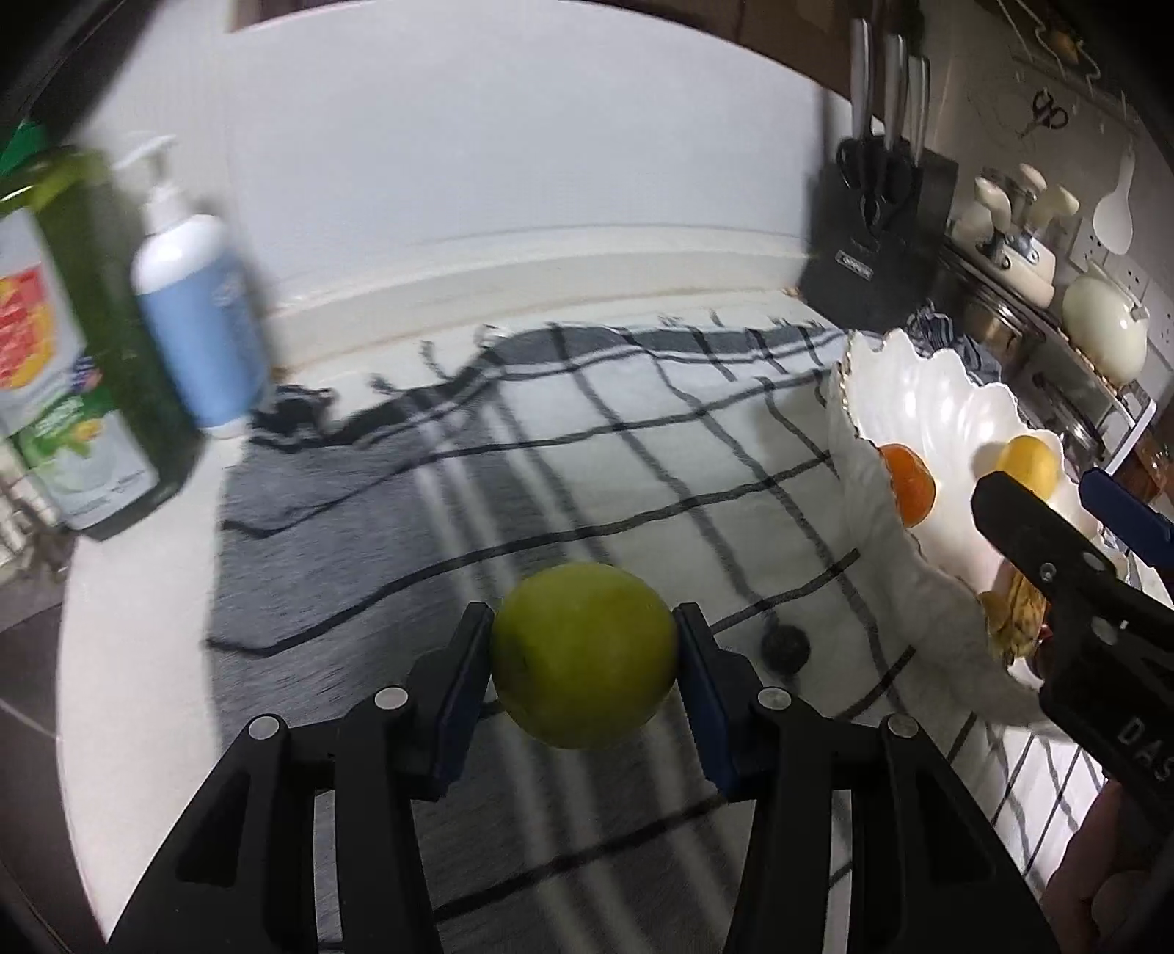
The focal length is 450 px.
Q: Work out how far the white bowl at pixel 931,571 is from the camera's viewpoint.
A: 0.121 metres
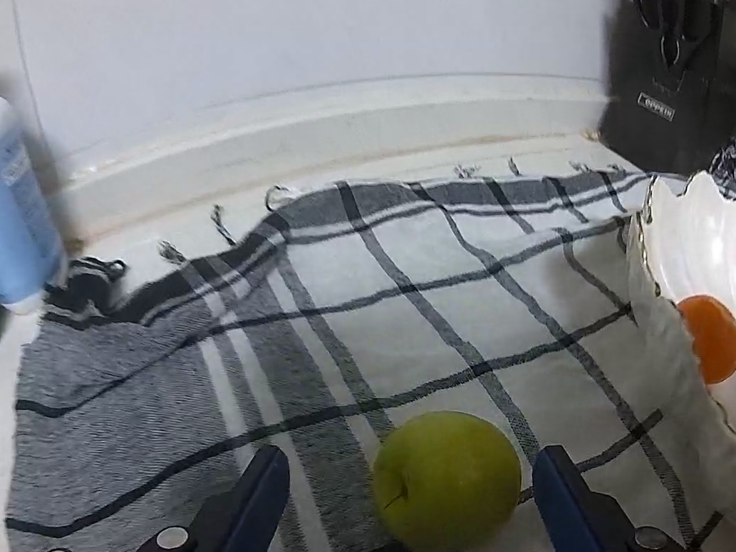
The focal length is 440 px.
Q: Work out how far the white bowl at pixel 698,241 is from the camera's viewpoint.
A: 0.231 metres
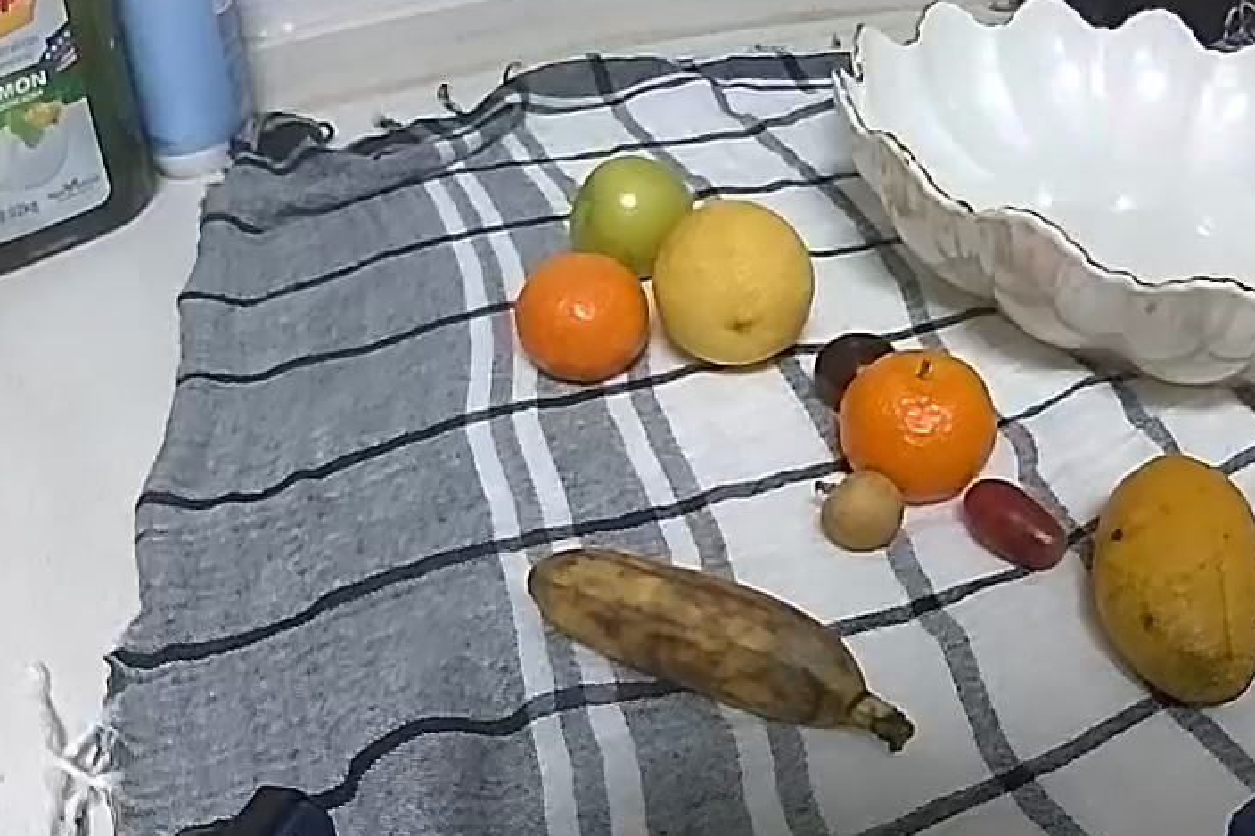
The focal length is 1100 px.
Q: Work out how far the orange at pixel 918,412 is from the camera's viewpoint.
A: 0.316 metres
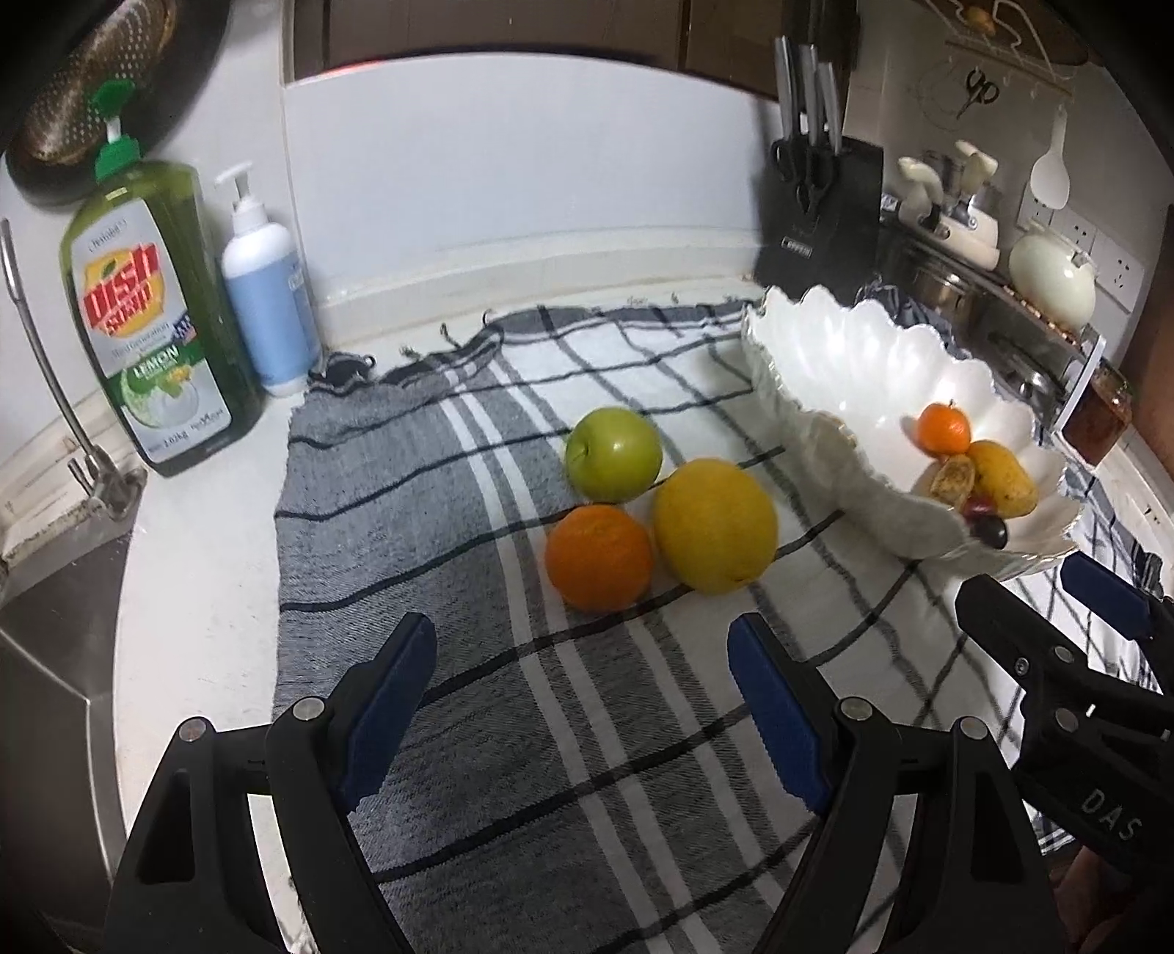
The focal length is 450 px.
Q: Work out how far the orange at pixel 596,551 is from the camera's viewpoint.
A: 0.176 metres
